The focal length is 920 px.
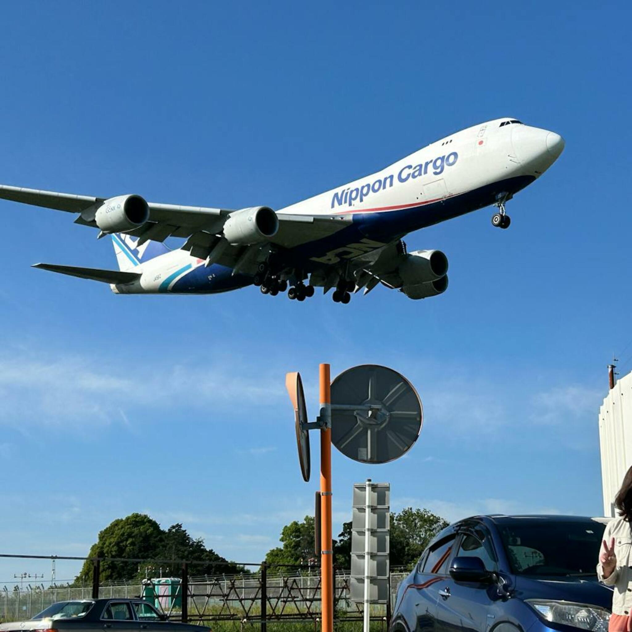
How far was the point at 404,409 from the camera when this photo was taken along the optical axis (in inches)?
308

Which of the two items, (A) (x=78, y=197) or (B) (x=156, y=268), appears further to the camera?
(B) (x=156, y=268)

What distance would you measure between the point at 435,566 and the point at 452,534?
1.04 feet

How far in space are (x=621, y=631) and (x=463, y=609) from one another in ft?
6.11

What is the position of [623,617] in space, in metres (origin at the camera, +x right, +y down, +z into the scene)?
(1.49, 1.46, 4.48)

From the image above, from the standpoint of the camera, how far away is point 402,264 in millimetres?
36188

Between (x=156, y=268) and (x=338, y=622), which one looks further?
(x=156, y=268)

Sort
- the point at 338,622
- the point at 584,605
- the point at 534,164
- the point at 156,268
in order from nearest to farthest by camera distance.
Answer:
the point at 584,605, the point at 338,622, the point at 534,164, the point at 156,268

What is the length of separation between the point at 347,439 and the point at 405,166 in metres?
24.0

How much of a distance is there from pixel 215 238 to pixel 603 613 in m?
28.9

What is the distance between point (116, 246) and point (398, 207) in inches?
955

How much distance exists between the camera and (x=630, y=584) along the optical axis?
178 inches

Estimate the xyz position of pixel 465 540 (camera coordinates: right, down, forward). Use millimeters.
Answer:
(1099, 1651, 6777)

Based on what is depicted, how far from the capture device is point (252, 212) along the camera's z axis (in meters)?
29.5

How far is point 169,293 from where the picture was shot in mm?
40031

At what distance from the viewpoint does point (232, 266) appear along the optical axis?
1367 inches

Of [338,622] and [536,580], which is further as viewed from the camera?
[338,622]

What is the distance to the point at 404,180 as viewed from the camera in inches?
1197

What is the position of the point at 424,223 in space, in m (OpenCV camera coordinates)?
(3.61, -3.08, 30.69)

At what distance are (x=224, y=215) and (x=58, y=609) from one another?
20.4m

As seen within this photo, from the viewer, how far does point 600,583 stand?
5465mm

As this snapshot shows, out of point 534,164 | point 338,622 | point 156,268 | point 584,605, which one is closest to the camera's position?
point 584,605

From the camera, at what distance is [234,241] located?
2995cm
